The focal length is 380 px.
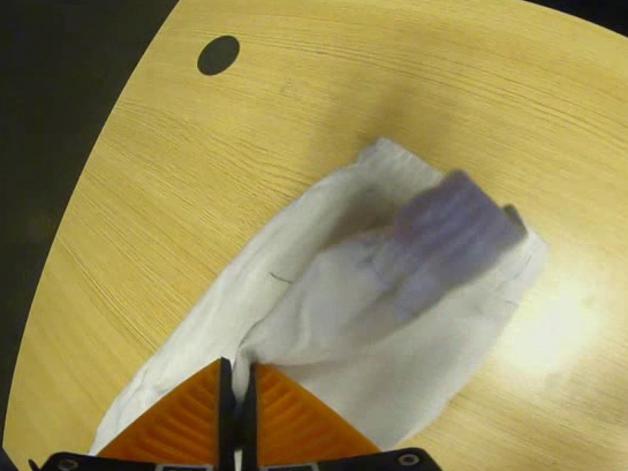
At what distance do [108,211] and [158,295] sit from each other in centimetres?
13.8

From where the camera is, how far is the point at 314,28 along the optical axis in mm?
311

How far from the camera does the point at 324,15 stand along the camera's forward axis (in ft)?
1.014

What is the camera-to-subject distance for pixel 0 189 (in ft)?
0.957

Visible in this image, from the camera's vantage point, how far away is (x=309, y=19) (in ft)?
1.032

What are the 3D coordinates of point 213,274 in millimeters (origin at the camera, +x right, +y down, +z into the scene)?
(-85, 39, 308)

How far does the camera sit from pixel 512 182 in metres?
0.233

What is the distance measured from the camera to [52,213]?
39.1 centimetres

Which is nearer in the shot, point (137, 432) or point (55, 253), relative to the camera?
point (137, 432)

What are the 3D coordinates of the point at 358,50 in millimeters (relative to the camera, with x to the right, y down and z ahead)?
(48, -183, 289)

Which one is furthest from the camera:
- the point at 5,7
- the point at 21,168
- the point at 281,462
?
the point at 21,168

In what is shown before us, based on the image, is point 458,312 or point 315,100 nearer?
point 458,312

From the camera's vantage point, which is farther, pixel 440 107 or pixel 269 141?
pixel 269 141

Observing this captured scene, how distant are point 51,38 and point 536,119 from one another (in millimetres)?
448

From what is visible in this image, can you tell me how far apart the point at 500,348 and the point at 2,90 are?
483mm

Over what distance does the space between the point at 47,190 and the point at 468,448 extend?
1.720ft

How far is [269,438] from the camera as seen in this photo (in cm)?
9.1

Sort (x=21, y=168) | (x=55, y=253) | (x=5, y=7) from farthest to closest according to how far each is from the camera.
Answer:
1. (x=55, y=253)
2. (x=21, y=168)
3. (x=5, y=7)

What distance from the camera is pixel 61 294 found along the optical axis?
0.393 m

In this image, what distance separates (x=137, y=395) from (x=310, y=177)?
29.0 centimetres

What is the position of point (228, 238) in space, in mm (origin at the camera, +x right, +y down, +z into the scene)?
(-72, 4, 308)

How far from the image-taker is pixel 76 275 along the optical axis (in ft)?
1.260

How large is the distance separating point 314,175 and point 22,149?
31.5 cm
